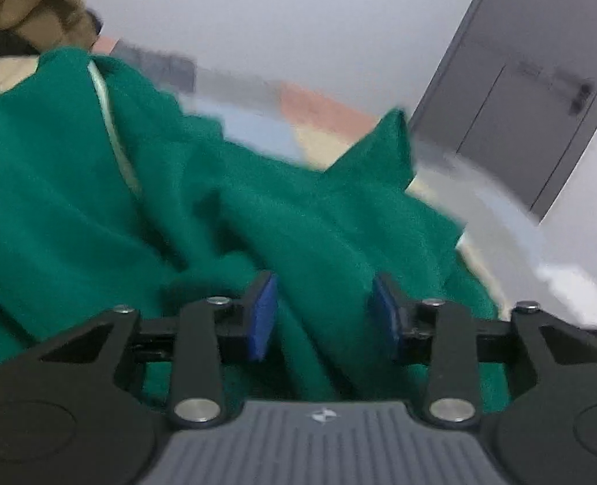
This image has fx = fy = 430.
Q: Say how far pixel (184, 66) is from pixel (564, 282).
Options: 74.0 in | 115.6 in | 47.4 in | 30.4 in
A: 30.4 in
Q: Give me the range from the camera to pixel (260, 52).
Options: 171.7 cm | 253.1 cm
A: 171.7 cm
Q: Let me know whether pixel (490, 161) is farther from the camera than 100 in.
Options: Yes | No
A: No
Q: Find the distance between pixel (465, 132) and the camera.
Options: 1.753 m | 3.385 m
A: 1.753 m
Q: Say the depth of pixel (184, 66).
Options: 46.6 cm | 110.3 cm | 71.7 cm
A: 71.7 cm
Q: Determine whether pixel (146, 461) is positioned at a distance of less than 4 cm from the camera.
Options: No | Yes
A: No
